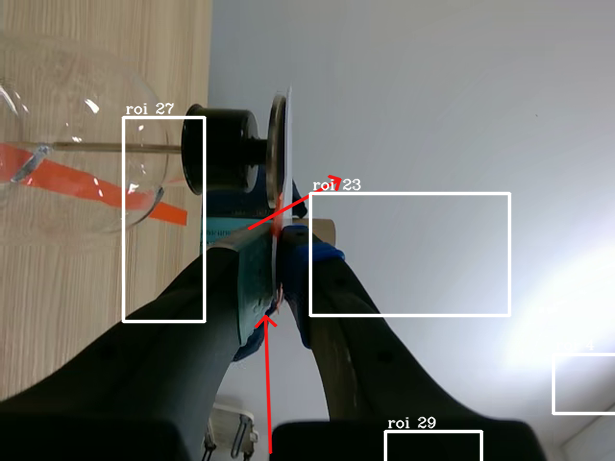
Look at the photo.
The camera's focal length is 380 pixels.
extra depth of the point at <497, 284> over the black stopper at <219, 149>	117.7 cm
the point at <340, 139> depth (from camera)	103.5 cm
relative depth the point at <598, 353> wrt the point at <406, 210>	37.8 cm
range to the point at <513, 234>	118.6 cm
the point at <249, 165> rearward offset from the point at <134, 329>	8.7 cm
